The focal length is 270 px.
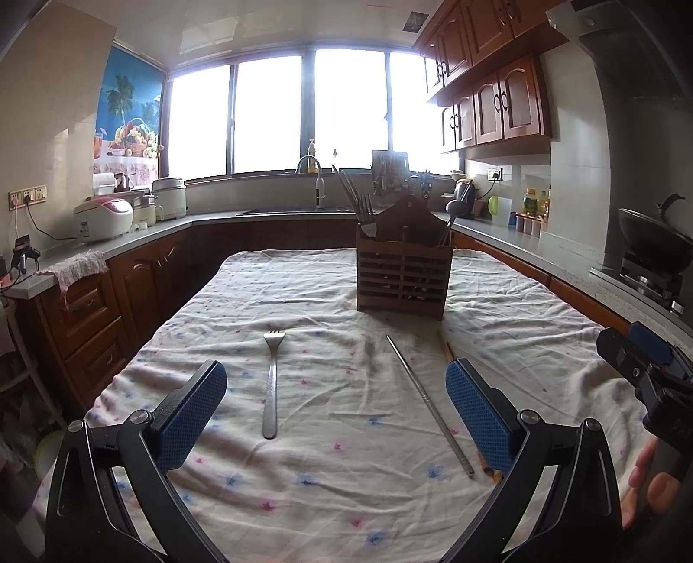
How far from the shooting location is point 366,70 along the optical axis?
172.1 centimetres

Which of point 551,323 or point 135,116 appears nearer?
point 551,323

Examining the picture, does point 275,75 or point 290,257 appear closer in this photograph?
point 290,257

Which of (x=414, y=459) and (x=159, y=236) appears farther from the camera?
(x=159, y=236)

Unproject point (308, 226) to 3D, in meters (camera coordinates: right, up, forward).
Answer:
(-0.135, 0.312, 1.416)

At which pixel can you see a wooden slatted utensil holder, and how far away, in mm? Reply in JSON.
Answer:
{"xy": [404, 273], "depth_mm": 392}

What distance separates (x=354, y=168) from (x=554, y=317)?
75.16 inches

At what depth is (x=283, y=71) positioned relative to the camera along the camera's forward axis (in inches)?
67.81

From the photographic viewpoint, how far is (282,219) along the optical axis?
1.40 metres

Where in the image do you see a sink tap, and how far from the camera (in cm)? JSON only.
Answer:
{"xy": [320, 193], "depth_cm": 175.7}

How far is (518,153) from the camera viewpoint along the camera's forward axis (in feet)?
3.81

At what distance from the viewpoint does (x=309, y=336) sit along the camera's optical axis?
1.157ft

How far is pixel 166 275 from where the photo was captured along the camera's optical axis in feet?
3.83

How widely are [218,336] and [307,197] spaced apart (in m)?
1.71

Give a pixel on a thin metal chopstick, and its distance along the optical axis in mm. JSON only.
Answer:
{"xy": [431, 408], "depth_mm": 224}

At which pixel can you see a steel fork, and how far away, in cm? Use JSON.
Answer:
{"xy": [272, 383], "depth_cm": 26.3}

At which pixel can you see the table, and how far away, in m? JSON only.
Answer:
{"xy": [347, 485], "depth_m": 0.152}

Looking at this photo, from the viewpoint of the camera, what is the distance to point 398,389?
25.4 centimetres

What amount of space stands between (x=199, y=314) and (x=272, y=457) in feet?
0.98

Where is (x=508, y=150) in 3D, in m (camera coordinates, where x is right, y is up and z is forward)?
(1.028, 0.786, 1.171)

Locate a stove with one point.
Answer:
[648, 282]

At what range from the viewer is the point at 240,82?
1739 millimetres

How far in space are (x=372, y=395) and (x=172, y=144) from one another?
2.63 metres
